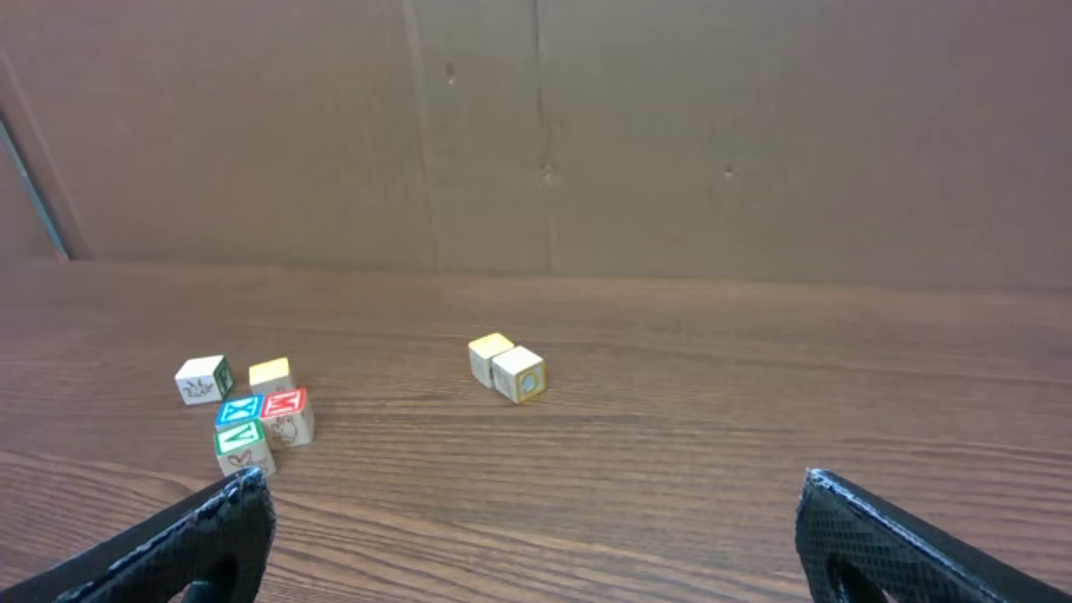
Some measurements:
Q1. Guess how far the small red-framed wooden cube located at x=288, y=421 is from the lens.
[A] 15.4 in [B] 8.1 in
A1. [A] 15.4 in

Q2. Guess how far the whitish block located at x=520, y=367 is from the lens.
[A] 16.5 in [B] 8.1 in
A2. [A] 16.5 in

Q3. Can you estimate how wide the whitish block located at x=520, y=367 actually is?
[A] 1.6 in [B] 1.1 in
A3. [A] 1.6 in

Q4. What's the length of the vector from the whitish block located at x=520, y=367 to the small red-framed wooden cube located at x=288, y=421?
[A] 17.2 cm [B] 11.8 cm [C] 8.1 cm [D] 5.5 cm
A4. [A] 17.2 cm

